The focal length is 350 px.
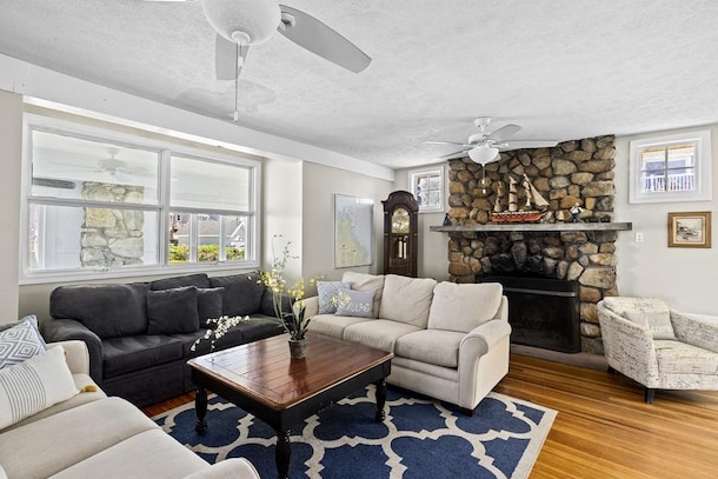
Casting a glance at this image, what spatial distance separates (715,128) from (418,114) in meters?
3.03

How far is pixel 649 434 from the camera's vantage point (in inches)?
96.8

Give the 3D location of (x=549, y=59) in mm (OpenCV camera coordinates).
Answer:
(1241, -1176, 2306)

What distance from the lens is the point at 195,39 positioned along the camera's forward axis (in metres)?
2.13

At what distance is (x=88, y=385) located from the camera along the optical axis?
2030 mm

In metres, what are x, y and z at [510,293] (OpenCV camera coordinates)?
(1.93, 0.69, 4.53)

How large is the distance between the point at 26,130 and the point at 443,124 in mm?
3765

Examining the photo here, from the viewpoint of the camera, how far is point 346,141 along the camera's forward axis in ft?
14.5

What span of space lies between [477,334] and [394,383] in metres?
0.87

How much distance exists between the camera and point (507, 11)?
1812mm

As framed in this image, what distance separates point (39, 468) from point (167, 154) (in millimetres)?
3281

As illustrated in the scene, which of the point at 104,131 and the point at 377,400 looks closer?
the point at 377,400

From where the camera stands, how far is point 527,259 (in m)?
4.62

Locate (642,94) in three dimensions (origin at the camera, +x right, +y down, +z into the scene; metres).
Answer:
(2.30, -1.18, 2.87)

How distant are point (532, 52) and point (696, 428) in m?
2.87

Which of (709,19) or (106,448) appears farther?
(709,19)

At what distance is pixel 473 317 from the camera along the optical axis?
10.5 ft

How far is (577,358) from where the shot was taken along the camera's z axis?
13.0ft

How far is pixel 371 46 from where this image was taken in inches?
85.5

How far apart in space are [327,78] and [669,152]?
3.82 m

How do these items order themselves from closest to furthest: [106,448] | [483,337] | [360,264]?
[106,448] < [483,337] < [360,264]

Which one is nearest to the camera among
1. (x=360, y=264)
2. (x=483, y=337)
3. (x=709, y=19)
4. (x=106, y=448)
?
(x=106, y=448)

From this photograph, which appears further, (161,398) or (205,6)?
(161,398)
